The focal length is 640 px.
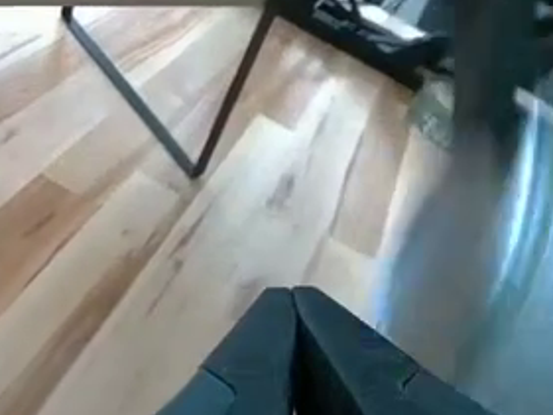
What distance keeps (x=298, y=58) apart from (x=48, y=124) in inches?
12.03

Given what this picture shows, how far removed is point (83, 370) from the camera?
307 millimetres

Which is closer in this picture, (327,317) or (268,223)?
(327,317)

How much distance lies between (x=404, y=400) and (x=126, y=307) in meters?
0.296

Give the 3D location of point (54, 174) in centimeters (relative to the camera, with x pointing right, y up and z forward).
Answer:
(-14.0, 2.1, 39.2)

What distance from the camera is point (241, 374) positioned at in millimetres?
72

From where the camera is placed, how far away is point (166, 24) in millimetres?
591

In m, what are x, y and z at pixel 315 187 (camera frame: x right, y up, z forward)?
(0.030, 0.015, 0.500)

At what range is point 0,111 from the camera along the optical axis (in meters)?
0.413

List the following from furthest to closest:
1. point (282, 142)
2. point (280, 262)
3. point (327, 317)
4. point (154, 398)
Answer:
point (282, 142) > point (280, 262) > point (154, 398) > point (327, 317)

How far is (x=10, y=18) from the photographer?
0.494 metres

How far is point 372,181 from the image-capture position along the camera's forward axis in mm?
542

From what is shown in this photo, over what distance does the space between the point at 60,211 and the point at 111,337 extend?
9.1 cm

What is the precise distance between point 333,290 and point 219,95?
0.681ft

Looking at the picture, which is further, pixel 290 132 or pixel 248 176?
pixel 290 132

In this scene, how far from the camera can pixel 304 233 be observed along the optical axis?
0.456 metres

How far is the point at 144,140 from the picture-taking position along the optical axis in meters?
0.454

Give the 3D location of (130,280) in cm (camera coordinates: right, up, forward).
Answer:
(-8.3, -4.1, 35.9)

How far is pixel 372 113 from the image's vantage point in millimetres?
634

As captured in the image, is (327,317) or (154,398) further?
(154,398)

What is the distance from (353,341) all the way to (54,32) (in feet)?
1.602

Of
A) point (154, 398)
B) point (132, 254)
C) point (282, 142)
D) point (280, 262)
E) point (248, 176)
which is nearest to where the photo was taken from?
point (154, 398)

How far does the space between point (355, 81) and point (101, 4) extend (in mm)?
415
